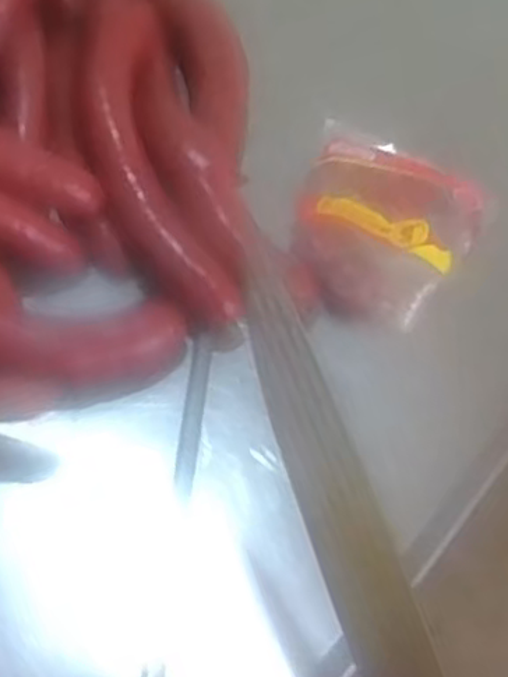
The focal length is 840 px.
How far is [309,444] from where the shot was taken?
37.4cm

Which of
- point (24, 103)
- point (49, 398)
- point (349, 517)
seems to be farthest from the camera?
point (24, 103)

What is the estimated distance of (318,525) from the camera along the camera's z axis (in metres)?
0.376

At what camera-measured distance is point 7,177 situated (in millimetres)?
570

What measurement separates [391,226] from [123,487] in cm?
26.1

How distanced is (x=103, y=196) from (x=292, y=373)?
0.923ft

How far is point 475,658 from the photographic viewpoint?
1415 mm

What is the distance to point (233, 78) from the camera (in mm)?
718

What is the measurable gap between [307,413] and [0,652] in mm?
254

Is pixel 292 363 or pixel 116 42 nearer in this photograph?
pixel 292 363

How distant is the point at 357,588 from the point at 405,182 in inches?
14.46

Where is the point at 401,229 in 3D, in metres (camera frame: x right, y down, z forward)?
(0.101, -0.073, 0.613)

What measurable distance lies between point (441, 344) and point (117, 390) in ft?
0.758

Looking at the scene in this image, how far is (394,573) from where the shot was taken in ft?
1.172

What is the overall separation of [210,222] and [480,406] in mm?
228

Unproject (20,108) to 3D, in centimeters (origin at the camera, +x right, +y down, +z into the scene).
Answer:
(-17.7, -17.2, 64.7)

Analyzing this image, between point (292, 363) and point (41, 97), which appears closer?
point (292, 363)

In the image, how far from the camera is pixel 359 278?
0.606 metres

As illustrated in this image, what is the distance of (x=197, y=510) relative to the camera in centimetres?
58.9

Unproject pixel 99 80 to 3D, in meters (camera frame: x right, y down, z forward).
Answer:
(-0.117, -0.192, 0.656)

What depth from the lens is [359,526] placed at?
363 millimetres

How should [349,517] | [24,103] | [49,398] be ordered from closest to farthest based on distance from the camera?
[349,517]
[49,398]
[24,103]

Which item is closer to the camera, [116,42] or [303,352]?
[303,352]
